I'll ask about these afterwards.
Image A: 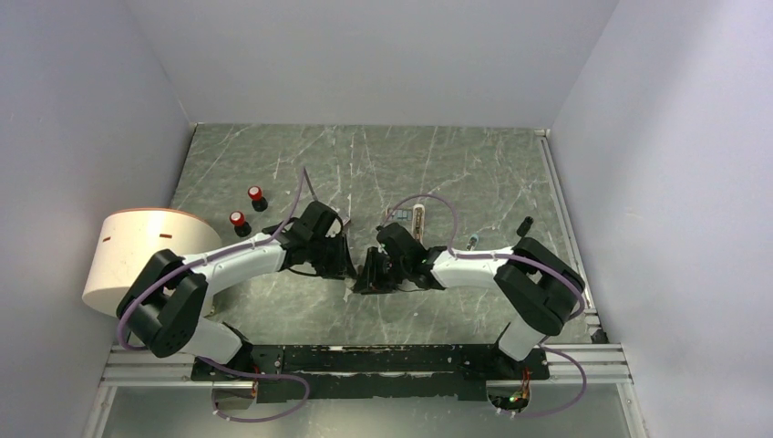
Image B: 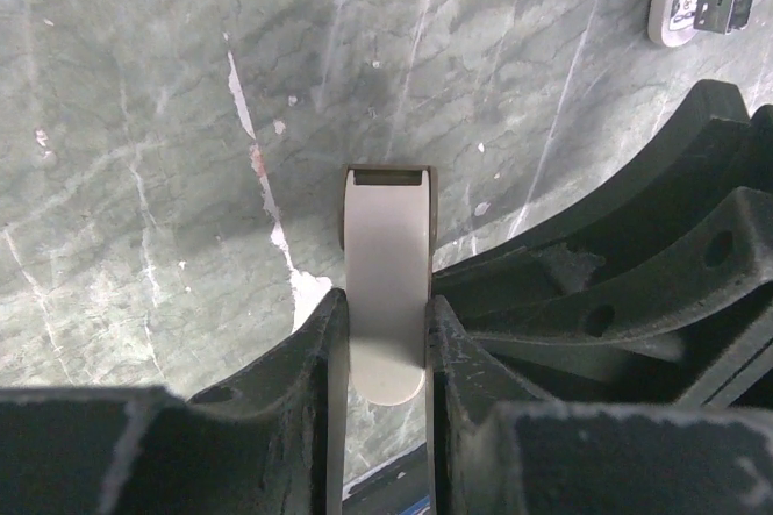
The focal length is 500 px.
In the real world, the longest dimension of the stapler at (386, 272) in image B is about 7 centimeters.
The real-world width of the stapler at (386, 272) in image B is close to 2 centimeters.
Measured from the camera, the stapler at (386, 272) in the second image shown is 13 centimeters away.
